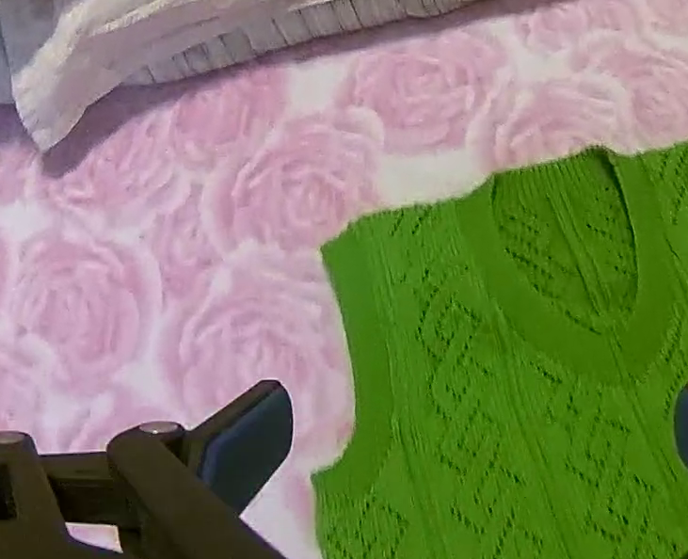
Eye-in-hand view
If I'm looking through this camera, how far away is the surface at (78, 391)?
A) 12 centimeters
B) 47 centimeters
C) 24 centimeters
B
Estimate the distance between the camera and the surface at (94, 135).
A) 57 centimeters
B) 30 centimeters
A
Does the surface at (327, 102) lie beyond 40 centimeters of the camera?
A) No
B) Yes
B
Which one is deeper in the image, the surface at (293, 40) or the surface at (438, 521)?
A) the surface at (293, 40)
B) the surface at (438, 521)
A
